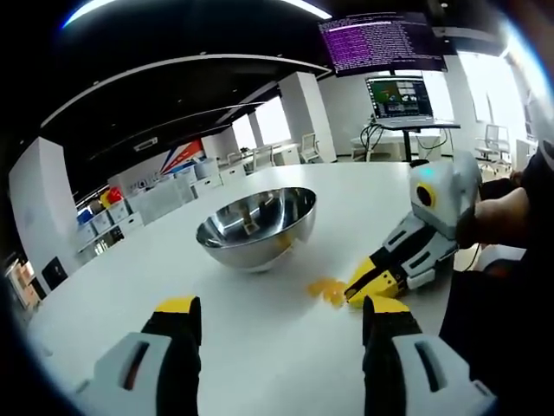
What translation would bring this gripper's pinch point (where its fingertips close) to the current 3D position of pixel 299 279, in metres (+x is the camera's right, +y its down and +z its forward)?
(0.025, 0.047, 0.125)

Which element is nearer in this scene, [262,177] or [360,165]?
[360,165]

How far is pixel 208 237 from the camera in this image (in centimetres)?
29.4

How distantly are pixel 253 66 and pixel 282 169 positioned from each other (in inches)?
137.67

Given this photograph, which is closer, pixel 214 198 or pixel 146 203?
pixel 214 198

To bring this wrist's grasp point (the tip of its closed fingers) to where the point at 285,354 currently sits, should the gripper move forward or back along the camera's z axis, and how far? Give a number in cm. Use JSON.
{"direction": "forward", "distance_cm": 2.2}

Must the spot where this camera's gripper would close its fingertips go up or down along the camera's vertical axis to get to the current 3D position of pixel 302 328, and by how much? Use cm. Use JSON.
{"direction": "down", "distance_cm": 7.9}

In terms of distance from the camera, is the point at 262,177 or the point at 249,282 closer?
the point at 249,282

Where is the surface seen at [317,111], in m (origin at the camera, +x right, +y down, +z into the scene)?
(0.804, -2.364, 3.823)

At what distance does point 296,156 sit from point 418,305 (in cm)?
311.9

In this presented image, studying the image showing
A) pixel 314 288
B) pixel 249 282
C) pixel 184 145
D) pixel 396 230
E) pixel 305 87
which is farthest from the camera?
pixel 184 145

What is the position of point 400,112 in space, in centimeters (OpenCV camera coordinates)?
(57.3, -48.6, 66.4)

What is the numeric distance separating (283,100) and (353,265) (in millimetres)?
4731

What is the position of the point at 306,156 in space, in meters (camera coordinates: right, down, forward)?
(0.452, -1.052, 3.378)

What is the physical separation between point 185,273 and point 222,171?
2306mm

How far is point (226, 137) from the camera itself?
6301mm

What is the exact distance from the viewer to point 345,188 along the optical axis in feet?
1.75

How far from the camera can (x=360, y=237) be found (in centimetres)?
29.9

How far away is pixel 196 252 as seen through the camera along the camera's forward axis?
1.318 feet

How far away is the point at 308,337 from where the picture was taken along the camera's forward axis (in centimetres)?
16.0

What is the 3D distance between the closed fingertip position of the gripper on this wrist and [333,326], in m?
0.10

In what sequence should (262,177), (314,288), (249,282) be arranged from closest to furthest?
(314,288), (249,282), (262,177)

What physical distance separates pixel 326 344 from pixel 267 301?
0.10 m

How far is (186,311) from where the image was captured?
0.08 meters

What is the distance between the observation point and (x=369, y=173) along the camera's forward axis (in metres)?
0.61

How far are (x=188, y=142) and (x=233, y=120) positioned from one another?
2.03 meters

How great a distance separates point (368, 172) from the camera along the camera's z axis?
2.051 feet
